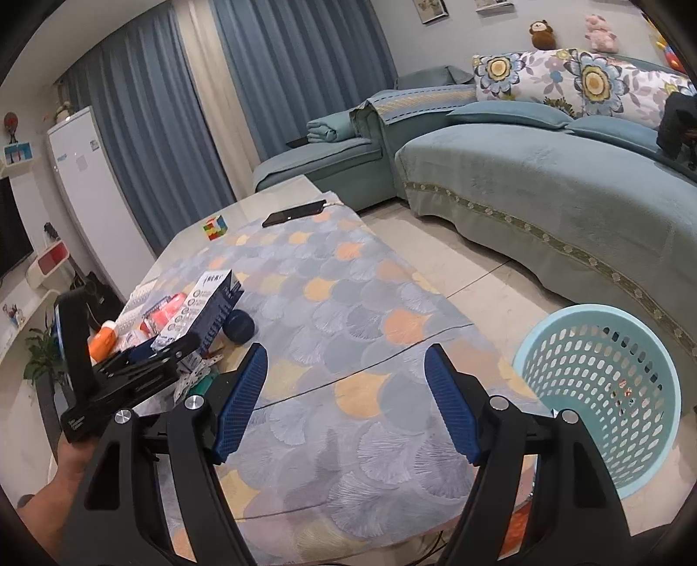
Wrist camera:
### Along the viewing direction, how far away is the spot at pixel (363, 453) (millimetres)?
The spot at pixel (363, 453) sits about 169 mm away.

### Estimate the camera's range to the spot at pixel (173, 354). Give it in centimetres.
Maybe 19.1 cm.

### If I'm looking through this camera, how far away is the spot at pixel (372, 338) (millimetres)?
About 261 mm.

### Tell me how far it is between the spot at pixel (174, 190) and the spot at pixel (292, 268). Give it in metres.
2.152 m

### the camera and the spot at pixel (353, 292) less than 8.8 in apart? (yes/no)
No

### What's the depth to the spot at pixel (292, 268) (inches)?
Roughly 16.7 in from the viewpoint.

